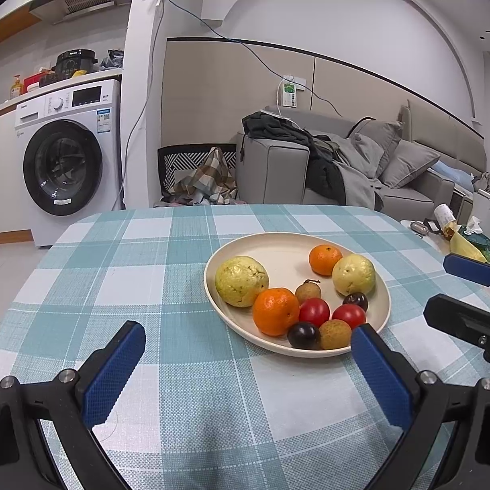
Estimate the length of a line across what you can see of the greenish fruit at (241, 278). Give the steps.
Physical span ≈ 4.5 cm
Edge pixels: (223, 298), (258, 262)
Span in the image = √((258 − 223)² + (298 − 262)²) = 50 px
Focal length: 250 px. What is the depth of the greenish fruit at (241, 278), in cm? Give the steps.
Depth = focal length × physical span ÷ span in the image = 250 × 4.5 ÷ 50 = 22.5 cm
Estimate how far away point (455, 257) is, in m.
0.16
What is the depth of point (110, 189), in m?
1.02
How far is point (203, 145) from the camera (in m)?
1.49
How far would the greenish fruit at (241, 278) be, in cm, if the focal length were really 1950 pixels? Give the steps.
Depth = focal length × physical span ÷ span in the image = 1950 × 4.5 ÷ 50 = 175.5 cm
